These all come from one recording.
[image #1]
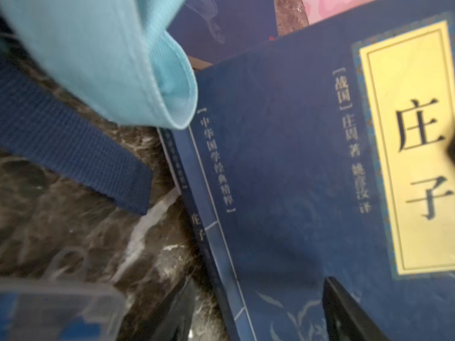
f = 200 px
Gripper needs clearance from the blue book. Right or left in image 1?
Left
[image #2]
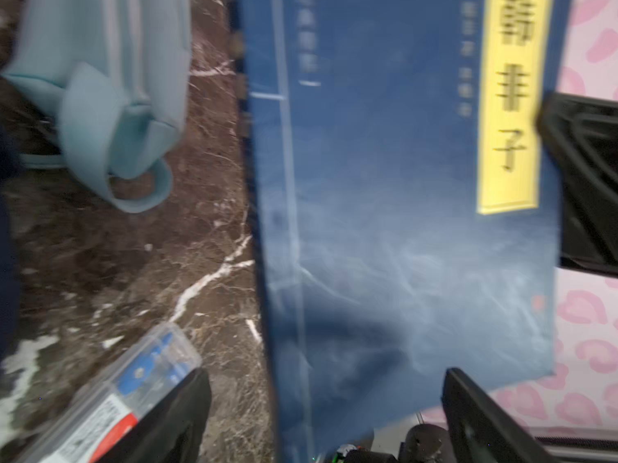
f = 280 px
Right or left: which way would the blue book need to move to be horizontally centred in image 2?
Left
